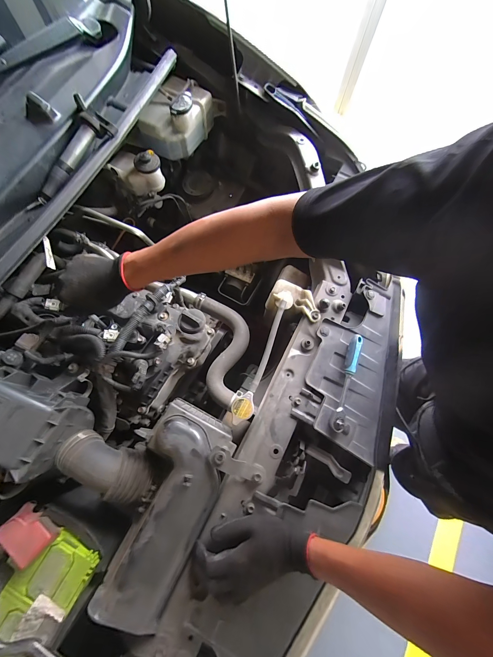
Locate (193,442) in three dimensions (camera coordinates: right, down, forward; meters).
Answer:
(-0.090, 0.193, 0.423)

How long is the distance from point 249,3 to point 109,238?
0.632m

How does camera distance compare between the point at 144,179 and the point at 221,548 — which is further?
the point at 144,179

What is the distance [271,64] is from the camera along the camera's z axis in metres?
0.611

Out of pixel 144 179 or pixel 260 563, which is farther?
pixel 144 179

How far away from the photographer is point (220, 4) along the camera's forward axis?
0.564 m

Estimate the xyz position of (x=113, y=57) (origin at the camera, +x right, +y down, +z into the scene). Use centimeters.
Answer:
(-26.6, -54.2, 49.9)

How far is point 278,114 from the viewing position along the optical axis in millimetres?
615

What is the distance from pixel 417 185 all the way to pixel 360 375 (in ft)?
1.243

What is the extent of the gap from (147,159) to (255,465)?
0.674m

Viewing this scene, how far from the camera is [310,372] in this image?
19.82 inches

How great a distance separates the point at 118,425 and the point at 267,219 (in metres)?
0.485

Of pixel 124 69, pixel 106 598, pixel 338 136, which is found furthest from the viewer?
pixel 338 136

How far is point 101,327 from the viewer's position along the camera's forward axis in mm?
553

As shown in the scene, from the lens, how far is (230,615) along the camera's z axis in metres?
0.391

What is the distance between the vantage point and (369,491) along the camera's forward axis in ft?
1.535

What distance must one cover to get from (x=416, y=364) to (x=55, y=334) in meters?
0.820

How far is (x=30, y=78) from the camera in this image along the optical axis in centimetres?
45.0

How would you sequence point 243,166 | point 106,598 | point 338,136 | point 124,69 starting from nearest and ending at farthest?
point 106,598
point 124,69
point 338,136
point 243,166

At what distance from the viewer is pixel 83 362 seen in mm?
497

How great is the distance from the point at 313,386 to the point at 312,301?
0.183 m

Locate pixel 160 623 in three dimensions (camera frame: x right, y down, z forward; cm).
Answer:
(-13.1, 44.8, 37.9)
